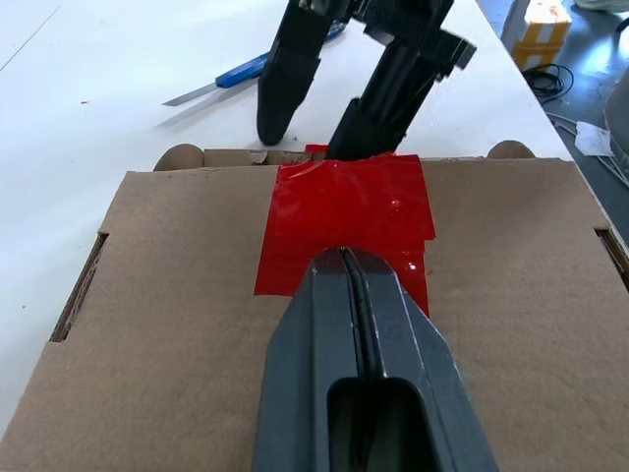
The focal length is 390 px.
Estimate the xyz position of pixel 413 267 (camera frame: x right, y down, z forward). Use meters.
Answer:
(0.027, 0.008, 0.104)

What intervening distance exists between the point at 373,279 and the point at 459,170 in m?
0.073

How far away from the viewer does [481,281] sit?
4.02 inches

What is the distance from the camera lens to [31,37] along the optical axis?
1.124 ft

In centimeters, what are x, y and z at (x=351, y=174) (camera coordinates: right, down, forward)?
(1.2, -2.0, 12.4)

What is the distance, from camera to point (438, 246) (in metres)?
0.109

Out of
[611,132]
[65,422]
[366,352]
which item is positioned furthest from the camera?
[611,132]

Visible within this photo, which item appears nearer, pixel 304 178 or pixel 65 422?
pixel 65 422

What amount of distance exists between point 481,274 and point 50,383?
111 mm

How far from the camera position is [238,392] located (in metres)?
0.086

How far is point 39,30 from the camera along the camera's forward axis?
35.0cm

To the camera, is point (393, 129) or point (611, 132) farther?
point (611, 132)

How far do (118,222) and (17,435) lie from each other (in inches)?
2.45

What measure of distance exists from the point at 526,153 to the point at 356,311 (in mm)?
142

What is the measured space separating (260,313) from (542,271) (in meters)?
0.076

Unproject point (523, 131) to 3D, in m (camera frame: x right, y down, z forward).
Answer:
(0.117, -0.060, 0.214)

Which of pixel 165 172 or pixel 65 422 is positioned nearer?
pixel 65 422

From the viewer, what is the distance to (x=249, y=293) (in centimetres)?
10.2

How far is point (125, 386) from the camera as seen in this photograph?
0.089 m

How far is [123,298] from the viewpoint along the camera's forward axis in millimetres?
105

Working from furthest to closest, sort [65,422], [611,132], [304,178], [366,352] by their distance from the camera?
[611,132] → [304,178] → [65,422] → [366,352]

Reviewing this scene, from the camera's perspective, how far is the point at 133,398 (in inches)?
3.44

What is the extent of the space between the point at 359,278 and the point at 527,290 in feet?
0.179
